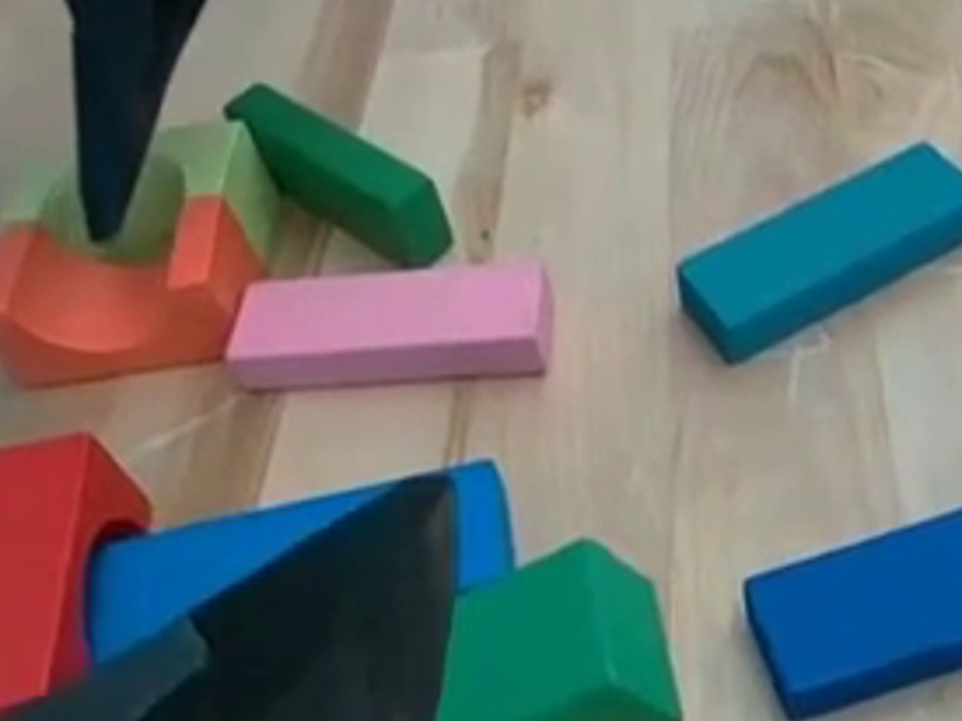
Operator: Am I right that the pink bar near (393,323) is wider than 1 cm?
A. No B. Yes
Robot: B. Yes
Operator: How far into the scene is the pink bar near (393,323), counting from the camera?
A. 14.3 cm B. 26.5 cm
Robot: B. 26.5 cm
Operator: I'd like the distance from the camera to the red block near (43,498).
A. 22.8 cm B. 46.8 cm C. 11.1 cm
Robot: A. 22.8 cm
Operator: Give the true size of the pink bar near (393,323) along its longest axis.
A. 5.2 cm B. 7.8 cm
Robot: B. 7.8 cm
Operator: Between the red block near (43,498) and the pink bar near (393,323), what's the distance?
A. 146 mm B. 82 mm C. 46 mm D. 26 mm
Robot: B. 82 mm
